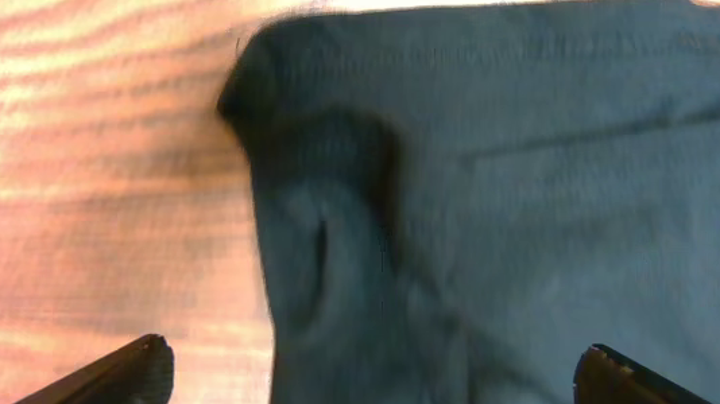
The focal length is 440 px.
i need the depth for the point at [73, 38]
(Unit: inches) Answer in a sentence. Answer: The camera is separated from the point at [73, 38] by 5.3 in.
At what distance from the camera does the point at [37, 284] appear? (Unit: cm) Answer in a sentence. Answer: The point at [37, 284] sits 14.5 cm from the camera.
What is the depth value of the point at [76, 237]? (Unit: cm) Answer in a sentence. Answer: From where the picture was taken, the point at [76, 237] is about 14.3 cm away.
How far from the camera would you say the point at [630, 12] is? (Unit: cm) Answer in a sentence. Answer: From where the picture was taken, the point at [630, 12] is about 15.0 cm away.
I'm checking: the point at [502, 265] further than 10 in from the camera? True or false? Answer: False.
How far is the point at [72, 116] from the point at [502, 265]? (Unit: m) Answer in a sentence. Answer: The estimated distance from the point at [502, 265] to the point at [72, 116] is 0.152 m.
